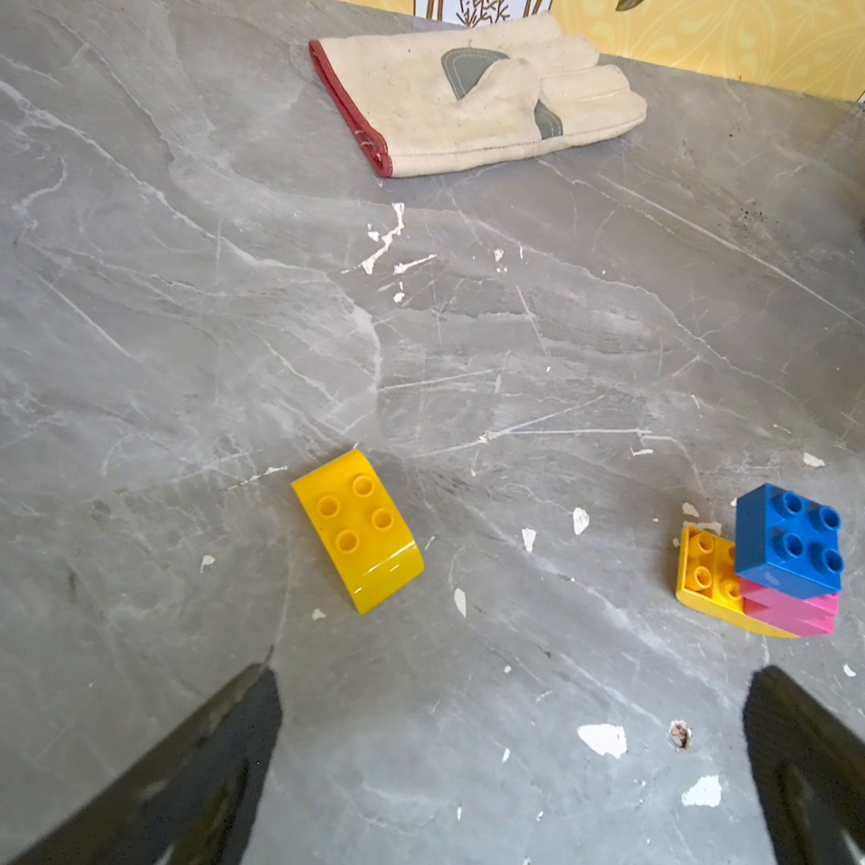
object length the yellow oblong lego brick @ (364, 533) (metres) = 0.06
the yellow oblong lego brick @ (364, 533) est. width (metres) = 0.03
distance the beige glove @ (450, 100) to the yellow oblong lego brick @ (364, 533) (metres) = 0.31
